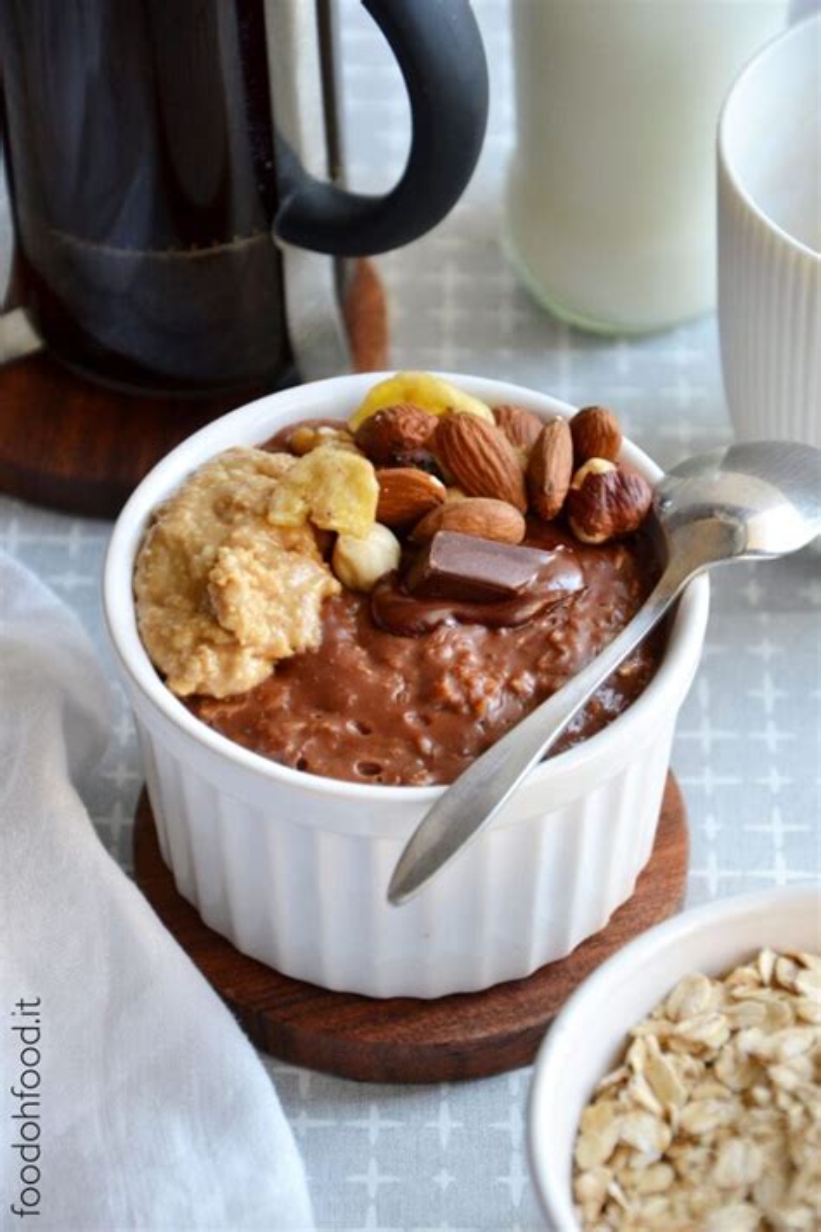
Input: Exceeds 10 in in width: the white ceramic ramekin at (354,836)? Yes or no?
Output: no
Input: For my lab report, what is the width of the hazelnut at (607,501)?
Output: approximately 0.6 in
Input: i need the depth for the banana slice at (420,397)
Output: approximately 24.8 in
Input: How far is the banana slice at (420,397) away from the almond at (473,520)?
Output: approximately 1.5 in
